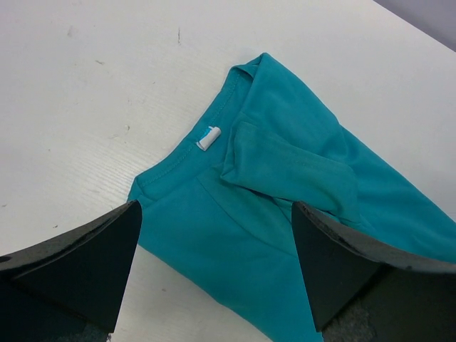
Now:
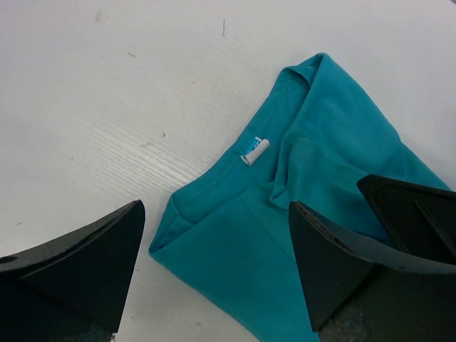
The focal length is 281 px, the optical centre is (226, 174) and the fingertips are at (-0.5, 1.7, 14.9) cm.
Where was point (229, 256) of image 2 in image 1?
[187, 228]
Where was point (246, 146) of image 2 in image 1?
[200, 134]
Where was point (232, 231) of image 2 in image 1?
[190, 206]
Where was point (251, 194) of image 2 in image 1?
[206, 175]
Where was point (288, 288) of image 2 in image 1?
[245, 256]
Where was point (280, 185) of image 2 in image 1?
[228, 164]
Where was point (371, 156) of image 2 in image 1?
[312, 137]
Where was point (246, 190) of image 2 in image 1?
[202, 172]
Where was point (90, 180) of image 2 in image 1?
[66, 168]
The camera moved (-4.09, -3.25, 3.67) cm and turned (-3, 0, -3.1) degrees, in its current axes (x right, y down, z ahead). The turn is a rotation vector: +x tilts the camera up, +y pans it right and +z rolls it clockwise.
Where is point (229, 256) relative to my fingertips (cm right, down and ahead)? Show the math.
Match in image 1: (187, 228)
Lens distortion: small
Without the rotation = (187, 228) rotated by (3, 0, 3.1) degrees = (185, 211)
Disparity in y = 211 - 256 = -45 px
Pixels from centre = 211 - 174 = 37 px
Depth = (focal length * move down - pixels from centre * move ahead) / disparity = (281 * (-3.25) - 37 * 3.67) / (-45) = (-913.25 - 135.79) / (-45) = -1049.04 / (-45) = 23.3 cm
Right of the camera = (x - centre x) * depth / focal length = (229 - 226) * 23.3 / 281 = 0.2 cm
Down from the camera = (y - centre y) * depth / focal length = (256 - 174) * 23.3 / 281 = 6.8 cm
Offset = (right, down, depth) - fingertips = (0.2, 6.8, 23.3) - (-0.5, 1.7, 14.9) = (0.7, 5.1, 8.4) cm
Would closing now pinch that exact spot? no
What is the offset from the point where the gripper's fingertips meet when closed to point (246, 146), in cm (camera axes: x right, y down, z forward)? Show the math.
Match in image 1: (200, 134)
Lens distortion: small
Without the rotation = (200, 134) rotated by (3, 0, 3.1) degrees = (202, 118)
Disparity in x = 202 - 246 = -44 px
Pixels from centre = 202 - 226 = -24 px
Depth = (focal length * move right - pixels from centre * move ahead) / disparity = (281 * (-4.09) - (-24) * 3.67) / (-44) = (-1149.29 - (-88.08)) / (-44) = -1061.21 / (-44) = 24.1 cm
Right of the camera = (x - centre x) * depth / focal length = (246 - 226) * 24.1 / 281 = 1.7 cm
Down from the camera = (y - centre y) * depth / focal length = (146 - 174) * 24.1 / 281 = -2.4 cm
Offset = (right, down, depth) - fingertips = (1.7, -2.4, 24.1) - (-0.5, 1.7, 14.9) = (2.2, -4.1, 9.2) cm
Would closing now pinch that exact spot? no
